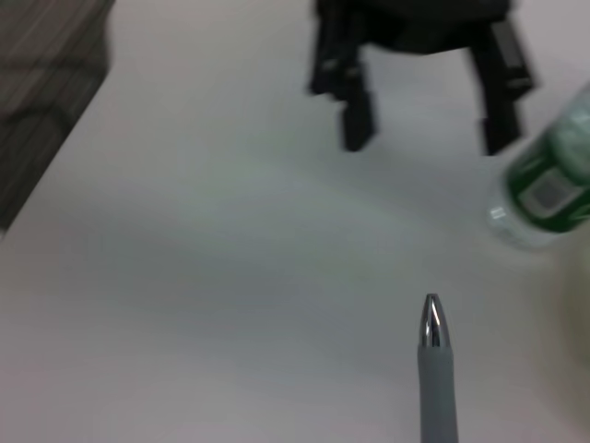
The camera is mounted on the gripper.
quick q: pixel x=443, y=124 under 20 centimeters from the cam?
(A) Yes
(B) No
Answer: B
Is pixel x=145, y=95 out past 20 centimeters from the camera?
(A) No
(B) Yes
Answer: B
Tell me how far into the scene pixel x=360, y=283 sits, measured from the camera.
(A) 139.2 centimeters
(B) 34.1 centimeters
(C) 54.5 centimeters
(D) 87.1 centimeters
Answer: B
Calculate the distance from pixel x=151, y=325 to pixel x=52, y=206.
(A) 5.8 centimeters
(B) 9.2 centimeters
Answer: B
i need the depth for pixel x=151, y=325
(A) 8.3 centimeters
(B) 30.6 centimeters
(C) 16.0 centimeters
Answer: B
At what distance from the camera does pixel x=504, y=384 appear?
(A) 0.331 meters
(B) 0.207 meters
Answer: A
